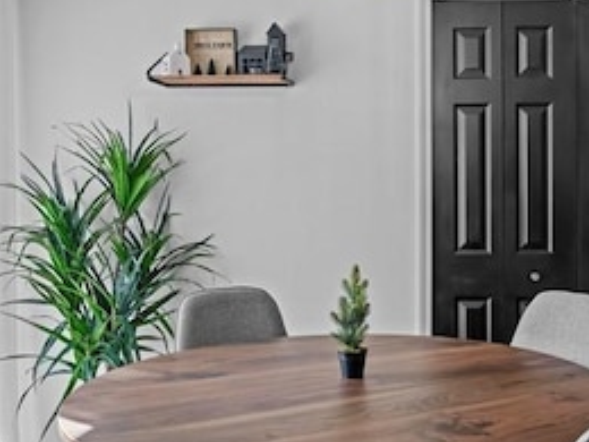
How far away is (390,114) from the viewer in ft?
12.4

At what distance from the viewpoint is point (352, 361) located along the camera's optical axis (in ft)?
6.71

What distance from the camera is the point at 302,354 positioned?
7.80ft

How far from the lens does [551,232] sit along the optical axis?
3.60 metres

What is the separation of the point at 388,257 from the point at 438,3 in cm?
109

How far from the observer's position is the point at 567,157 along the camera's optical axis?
3.59 metres

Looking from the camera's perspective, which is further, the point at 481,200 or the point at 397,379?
the point at 481,200

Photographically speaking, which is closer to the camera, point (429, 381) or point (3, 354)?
point (429, 381)

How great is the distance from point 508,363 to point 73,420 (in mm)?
1070

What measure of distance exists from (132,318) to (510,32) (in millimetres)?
1922

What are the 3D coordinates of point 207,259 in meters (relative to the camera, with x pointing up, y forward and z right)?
(-0.17, 3.87, -0.37)

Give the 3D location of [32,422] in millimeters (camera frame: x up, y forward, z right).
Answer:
(-879, 3933, -1128)

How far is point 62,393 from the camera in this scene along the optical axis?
3.94m

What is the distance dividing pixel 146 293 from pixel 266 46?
1146mm

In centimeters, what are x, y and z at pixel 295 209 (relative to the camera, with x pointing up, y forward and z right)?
(5, 385, 1)

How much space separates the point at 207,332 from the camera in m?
2.82

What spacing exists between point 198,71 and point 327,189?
2.42 ft

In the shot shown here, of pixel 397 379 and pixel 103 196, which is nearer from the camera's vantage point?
pixel 397 379

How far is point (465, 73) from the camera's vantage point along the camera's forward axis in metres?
3.66

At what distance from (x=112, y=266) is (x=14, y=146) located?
672 millimetres

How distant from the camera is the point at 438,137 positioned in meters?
3.69
